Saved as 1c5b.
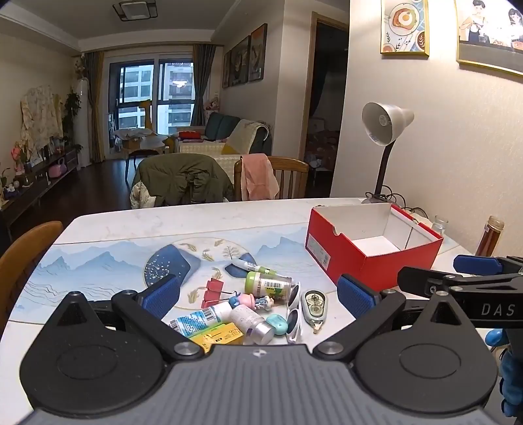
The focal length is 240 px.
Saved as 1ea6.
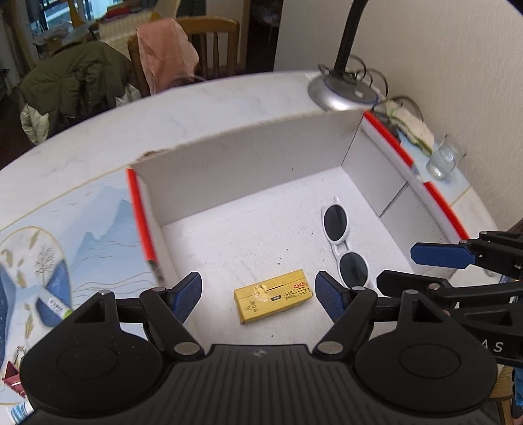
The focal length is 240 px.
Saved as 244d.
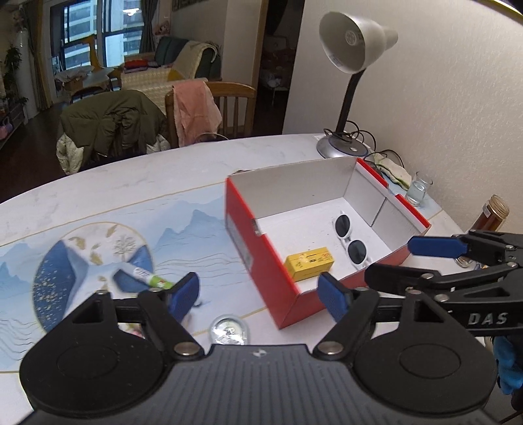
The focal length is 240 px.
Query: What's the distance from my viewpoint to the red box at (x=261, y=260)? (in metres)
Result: 0.31 m
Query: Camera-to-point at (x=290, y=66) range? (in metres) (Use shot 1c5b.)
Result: 1.99 m
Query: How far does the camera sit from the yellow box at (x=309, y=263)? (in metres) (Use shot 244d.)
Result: 0.35 m
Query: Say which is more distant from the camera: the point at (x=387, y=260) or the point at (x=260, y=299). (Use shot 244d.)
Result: the point at (x=260, y=299)
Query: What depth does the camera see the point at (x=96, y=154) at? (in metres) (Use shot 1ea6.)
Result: 0.33 m
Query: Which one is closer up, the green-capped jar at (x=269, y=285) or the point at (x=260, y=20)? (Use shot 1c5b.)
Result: the green-capped jar at (x=269, y=285)
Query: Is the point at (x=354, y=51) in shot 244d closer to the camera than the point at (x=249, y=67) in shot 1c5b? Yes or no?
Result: yes
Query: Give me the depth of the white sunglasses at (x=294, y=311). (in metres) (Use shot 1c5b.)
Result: 0.38 m
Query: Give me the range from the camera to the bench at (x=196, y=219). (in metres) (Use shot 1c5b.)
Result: 0.70 m
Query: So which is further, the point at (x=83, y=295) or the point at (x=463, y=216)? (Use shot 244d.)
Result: the point at (x=463, y=216)
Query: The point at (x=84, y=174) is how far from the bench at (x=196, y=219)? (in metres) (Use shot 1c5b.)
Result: 3.93 m
